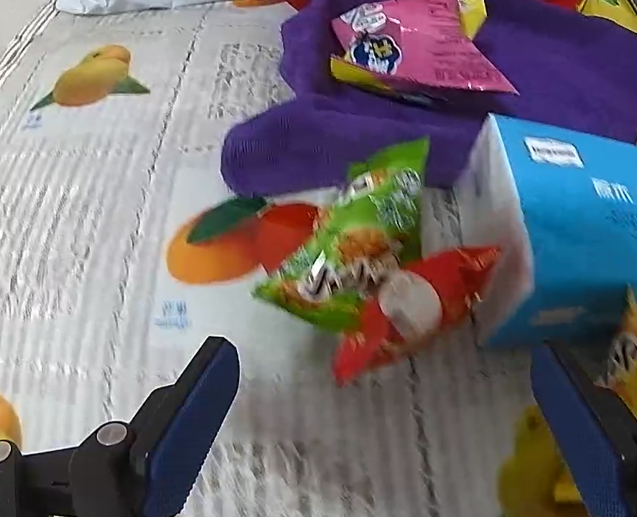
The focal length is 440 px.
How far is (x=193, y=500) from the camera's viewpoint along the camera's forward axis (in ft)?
0.46

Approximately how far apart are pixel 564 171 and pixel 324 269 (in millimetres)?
104

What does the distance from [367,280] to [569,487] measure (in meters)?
0.12

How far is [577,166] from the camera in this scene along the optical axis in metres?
0.16

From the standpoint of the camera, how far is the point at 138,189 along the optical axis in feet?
0.68

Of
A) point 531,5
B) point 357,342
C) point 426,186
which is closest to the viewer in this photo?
point 357,342

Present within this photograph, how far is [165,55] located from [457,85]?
19.2 cm

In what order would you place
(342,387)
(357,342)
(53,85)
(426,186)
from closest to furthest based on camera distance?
1. (357,342)
2. (342,387)
3. (426,186)
4. (53,85)

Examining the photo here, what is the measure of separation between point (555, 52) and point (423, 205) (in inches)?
9.24

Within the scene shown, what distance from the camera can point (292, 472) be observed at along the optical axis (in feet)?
0.49

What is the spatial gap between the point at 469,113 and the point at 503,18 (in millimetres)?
143

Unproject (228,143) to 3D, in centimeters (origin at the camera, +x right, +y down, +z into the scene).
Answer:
(-4.3, -5.2, 19.8)

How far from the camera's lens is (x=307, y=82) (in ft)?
0.69

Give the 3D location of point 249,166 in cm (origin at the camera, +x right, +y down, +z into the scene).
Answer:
(-3.2, -4.2, 19.9)

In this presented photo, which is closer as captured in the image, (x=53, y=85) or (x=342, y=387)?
(x=342, y=387)

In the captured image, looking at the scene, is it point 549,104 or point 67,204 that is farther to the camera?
point 549,104

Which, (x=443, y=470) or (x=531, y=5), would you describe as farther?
(x=531, y=5)

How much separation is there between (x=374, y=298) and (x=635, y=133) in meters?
0.28

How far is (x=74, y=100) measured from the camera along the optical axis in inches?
9.42

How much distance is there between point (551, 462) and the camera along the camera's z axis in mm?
151

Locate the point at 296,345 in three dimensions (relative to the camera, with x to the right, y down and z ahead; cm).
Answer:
(-0.9, 3.5, 17.5)

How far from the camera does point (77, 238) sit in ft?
0.63

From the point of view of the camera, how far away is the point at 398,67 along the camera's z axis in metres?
0.22
